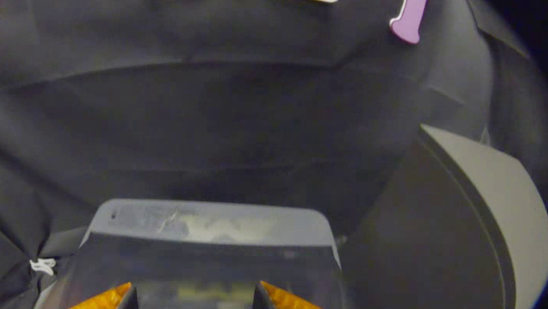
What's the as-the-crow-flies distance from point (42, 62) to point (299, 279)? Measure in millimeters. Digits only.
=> 664
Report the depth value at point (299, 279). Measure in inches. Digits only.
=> 11.8
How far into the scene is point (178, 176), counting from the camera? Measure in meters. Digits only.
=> 0.633
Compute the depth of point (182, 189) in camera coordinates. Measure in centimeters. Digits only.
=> 66.5
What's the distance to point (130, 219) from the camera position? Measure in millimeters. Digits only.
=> 292
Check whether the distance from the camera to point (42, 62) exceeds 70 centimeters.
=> No
